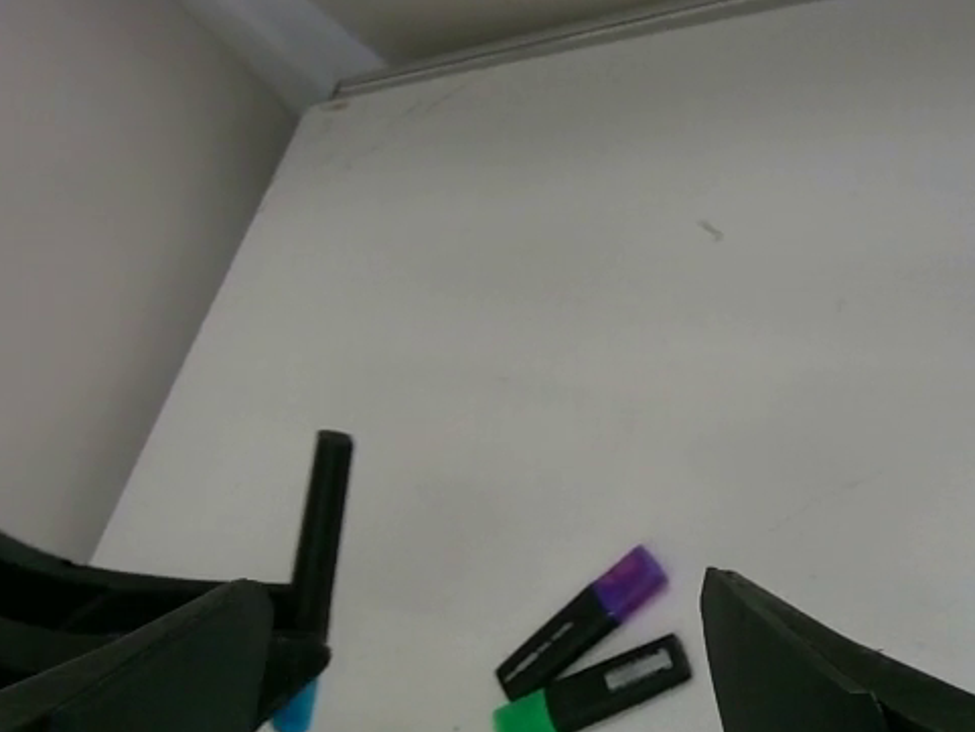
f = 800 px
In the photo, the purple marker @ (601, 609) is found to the right of the gripper.
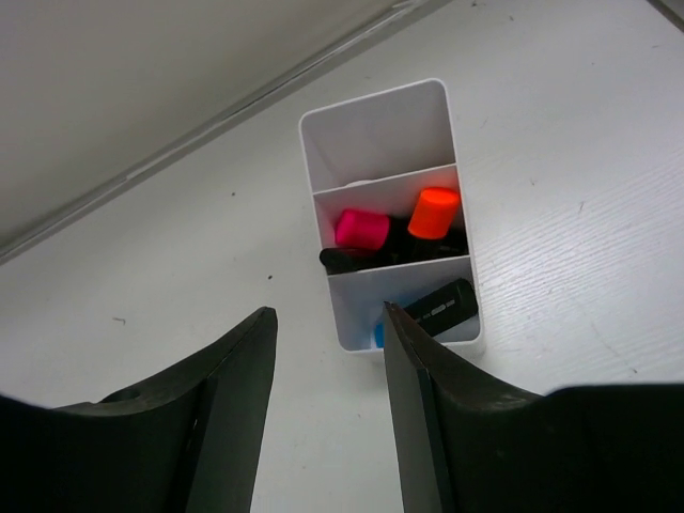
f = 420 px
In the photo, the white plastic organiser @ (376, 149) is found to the right of the gripper.
